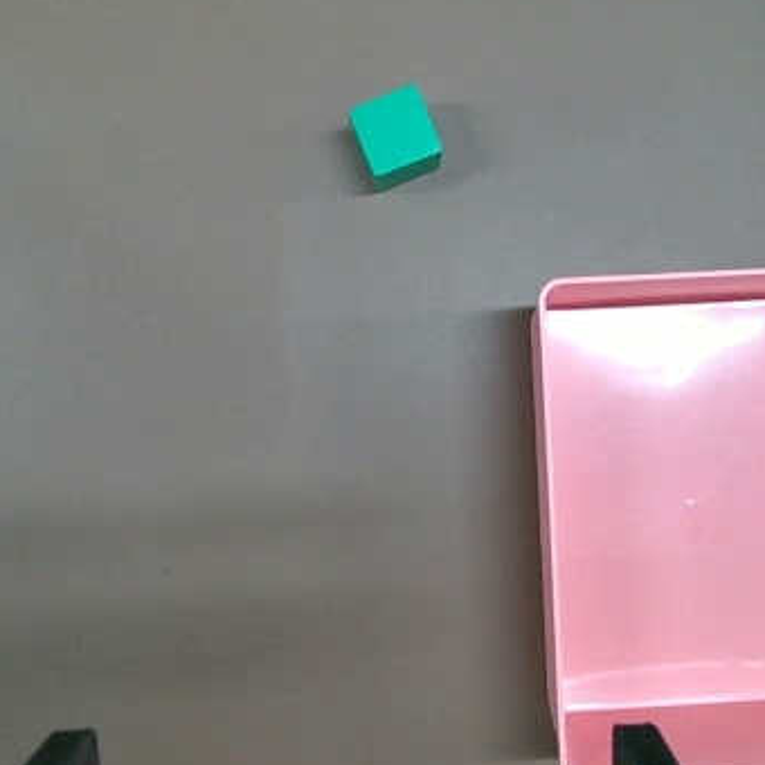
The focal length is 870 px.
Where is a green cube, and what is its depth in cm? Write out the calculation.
Pixel: (392, 124)
Edges: (381, 96), (411, 177)
Span in the image = √((411 − 381)² + (177 − 96)²) = 86 px
Actual span ≈ 5.6 cm
Depth = focal length × actual span / span in the image = 870 × 5.6 / 86 = 56.7 cm
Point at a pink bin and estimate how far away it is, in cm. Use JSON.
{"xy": [732, 417], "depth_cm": 64.0}
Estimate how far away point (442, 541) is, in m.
0.643
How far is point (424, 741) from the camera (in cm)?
65.0
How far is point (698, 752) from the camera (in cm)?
59.0
